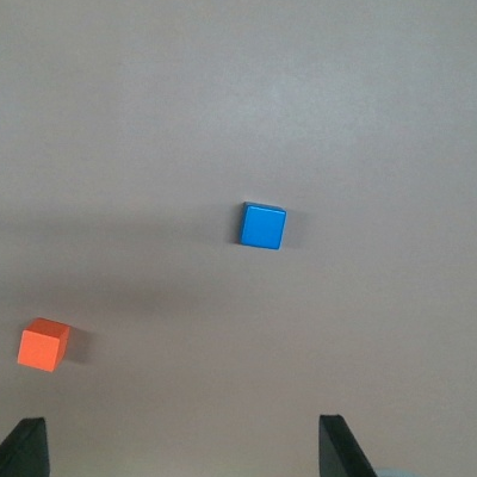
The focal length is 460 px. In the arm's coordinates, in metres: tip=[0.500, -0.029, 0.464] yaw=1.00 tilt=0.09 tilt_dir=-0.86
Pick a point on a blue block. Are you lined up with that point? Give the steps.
Blue block: at (262, 227)
Spot straight below the gripper: (211, 229)
Offset right in the image ≈ 0.066 m
Offset up in the image ≈ 0.009 m
Image right, in the arm's axes = (cos(yaw), sin(yaw)) = (cos(1.00), sin(1.00)) = (0.540, 0.841)
Image up, in the arm's axes = (-sin(yaw), cos(yaw)) = (-0.841, 0.540)
Move = offset right × image right + offset up × image up = 0.066 × (0.540, 0.841) + 0.009 × (-0.841, 0.540) = (0.028, 0.060) m
Goal = tip + move = (0.500, -0.029) + (0.028, 0.060) = (0.528, 0.031) m
Distance to move = √(0.028² + 0.060²) = 0.066 m
Lined up (within 0.02 m)? 0.066 ≥ 0.02, so no
